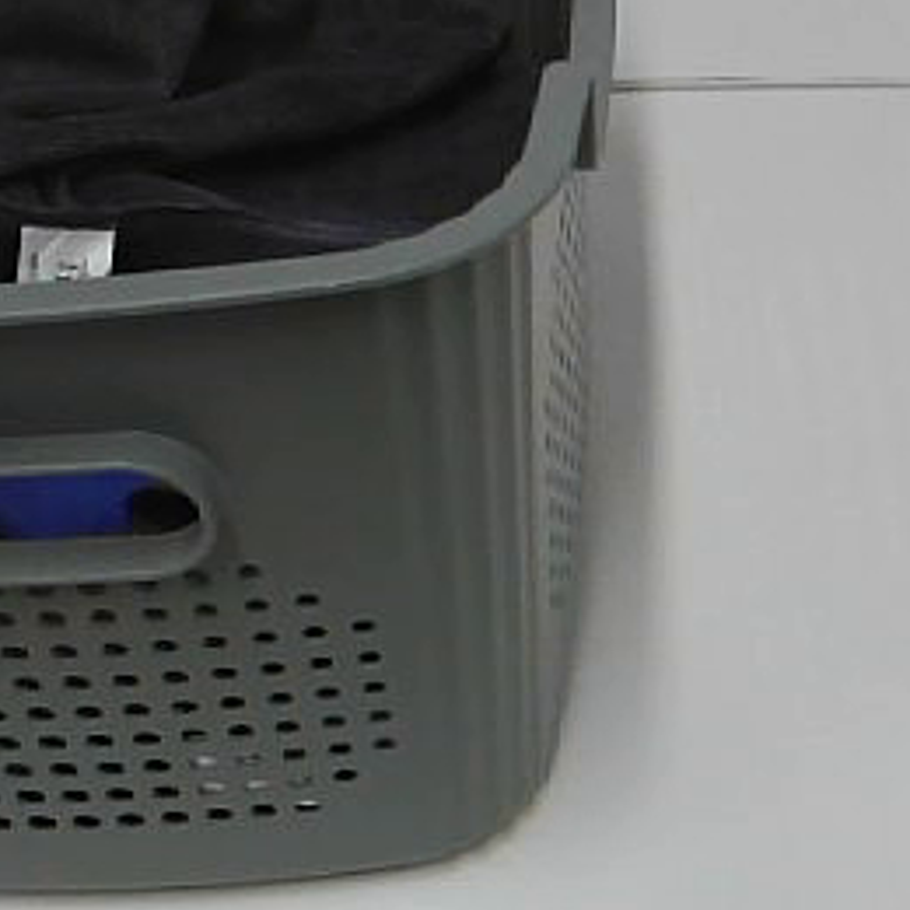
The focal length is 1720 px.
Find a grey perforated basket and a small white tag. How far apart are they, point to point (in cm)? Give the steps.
Grey perforated basket: pixel (313, 680), depth: about 37.5 cm
Small white tag: pixel (89, 250), depth: about 45.5 cm
Offset in the image plane: about 13.4 cm
Depth offset = 45.5 - 37.5 = 8.0 cm
Total distance = sqrt(offset in the image plane^2 + depth offset^2) = sqrt(13.4^2 + 8.0^2) = 15.6 cm
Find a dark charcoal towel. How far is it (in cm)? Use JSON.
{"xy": [222, 85], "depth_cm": 54.5}
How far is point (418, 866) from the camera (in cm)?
44.2
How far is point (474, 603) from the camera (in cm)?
36.9
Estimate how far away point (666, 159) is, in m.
0.661
